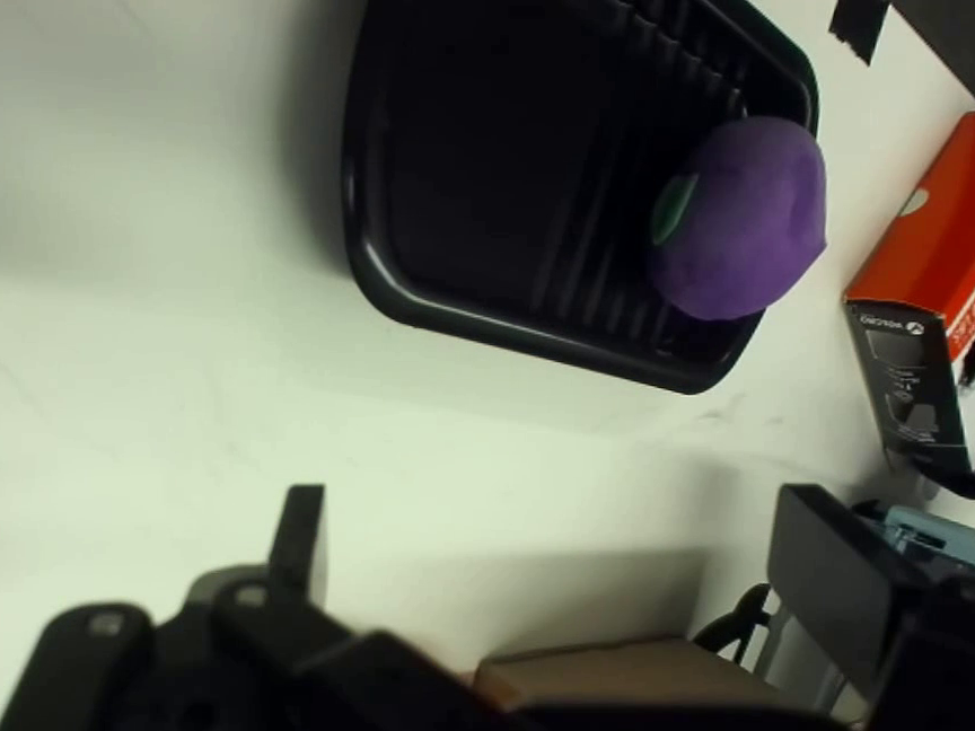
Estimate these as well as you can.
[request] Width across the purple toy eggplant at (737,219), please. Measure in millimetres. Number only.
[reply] 67
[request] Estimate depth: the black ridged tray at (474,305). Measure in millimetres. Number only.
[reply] 281
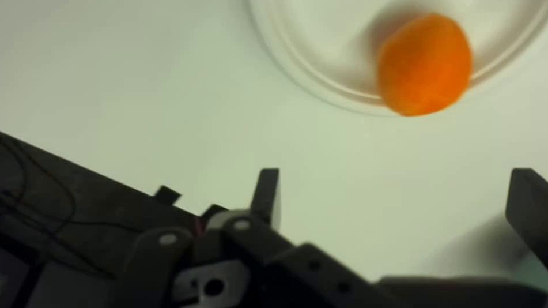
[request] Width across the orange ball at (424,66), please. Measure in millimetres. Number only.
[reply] 54
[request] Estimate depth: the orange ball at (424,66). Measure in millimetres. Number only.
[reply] 221
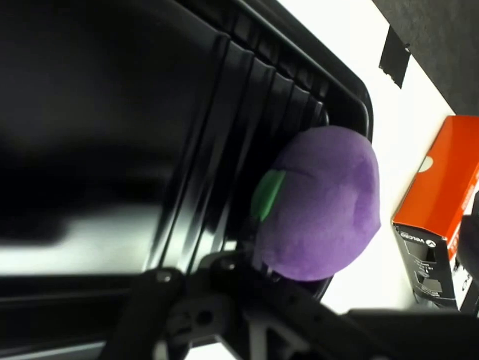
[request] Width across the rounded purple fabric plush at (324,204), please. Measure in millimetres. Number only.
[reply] 68
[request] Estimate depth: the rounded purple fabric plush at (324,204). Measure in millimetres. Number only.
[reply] 172
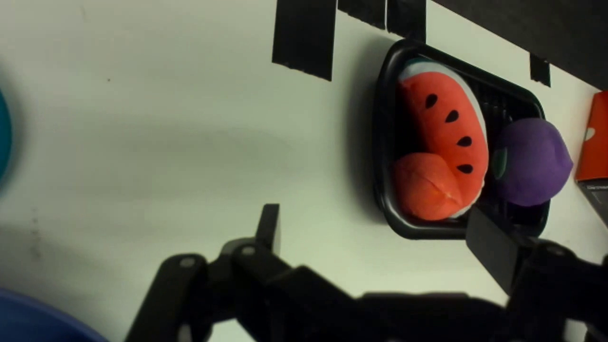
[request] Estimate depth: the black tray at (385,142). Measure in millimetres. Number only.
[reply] 247
